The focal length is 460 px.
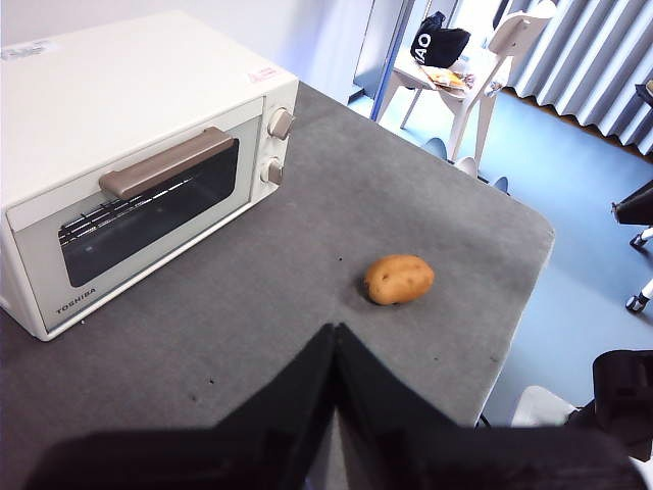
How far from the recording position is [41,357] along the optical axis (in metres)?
0.462

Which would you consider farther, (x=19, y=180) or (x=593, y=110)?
(x=593, y=110)

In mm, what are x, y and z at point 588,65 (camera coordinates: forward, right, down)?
(2826, 1542, -1092)

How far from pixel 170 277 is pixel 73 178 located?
0.712 ft

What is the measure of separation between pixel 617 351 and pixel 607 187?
8.181 feet

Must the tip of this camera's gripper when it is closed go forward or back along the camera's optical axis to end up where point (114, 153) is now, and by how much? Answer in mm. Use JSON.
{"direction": "forward", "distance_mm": 269}

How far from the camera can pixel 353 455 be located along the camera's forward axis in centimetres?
9.7

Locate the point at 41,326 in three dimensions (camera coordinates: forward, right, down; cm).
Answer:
(43.3, -27.2, 7.5)

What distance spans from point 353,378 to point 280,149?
0.549m

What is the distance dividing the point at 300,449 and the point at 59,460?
0.121ft

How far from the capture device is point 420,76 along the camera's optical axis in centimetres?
188.7

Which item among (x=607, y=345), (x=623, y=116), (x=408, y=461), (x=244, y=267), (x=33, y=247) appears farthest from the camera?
(x=623, y=116)

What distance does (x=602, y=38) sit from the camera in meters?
2.725

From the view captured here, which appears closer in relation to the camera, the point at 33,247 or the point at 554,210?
the point at 33,247

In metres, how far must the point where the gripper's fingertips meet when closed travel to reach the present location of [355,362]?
0.020

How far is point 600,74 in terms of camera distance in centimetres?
286.3

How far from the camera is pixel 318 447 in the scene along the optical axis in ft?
0.324

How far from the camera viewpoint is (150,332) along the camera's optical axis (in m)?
0.508

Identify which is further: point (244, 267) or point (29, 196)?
point (244, 267)

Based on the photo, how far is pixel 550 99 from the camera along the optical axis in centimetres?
307.5

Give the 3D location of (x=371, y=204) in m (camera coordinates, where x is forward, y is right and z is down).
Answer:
(0.753, 0.062, -0.067)

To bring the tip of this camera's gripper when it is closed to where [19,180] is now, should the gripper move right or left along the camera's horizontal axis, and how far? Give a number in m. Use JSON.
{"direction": "left", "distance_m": 0.235}

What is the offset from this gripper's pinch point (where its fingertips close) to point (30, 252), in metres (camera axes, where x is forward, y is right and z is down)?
(0.249, -0.244, -0.024)

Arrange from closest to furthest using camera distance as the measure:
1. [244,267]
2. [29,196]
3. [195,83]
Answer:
[29,196]
[195,83]
[244,267]

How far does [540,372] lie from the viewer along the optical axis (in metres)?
1.568

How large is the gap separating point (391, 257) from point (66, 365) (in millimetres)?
382

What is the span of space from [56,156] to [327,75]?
1.229 meters
